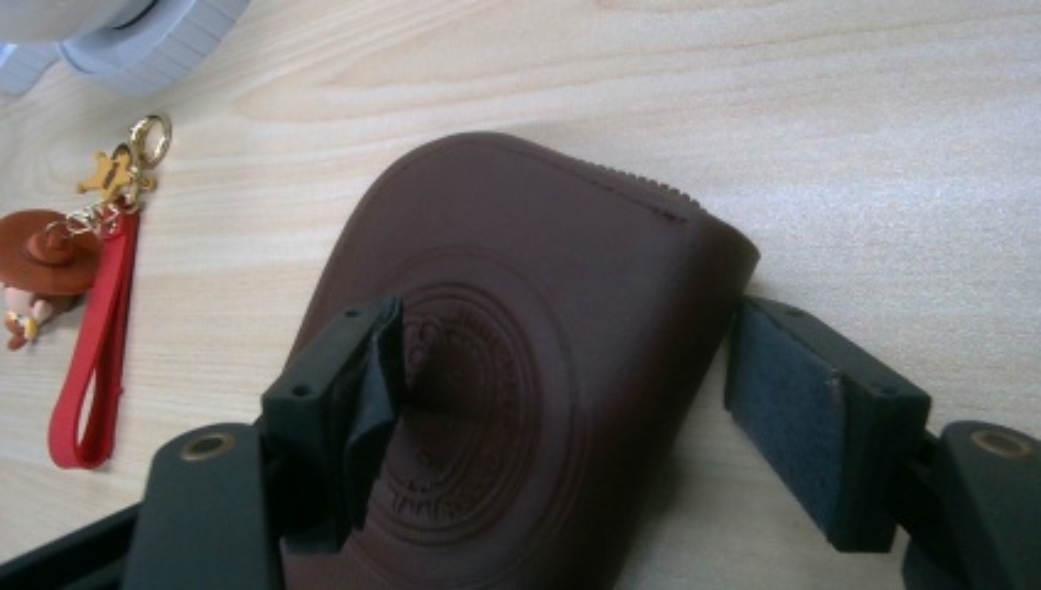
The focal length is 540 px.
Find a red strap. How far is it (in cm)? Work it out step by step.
Pixel: (77, 451)
Opposite edges: (76, 465), (113, 232)
Apparent size = √((113 − 76)² + (465 − 232)²) = 236 px
Physical size ≈ 9.1 cm
Depth = focal length × physical size ÷ apparent size = 540 × 9.1 ÷ 236 = 20.8 cm
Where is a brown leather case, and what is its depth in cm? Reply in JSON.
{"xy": [565, 274], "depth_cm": 8.9}
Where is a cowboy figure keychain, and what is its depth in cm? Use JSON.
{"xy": [67, 251], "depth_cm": 21.3}
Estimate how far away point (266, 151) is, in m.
0.19
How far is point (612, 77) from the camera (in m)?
0.13
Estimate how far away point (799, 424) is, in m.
0.07
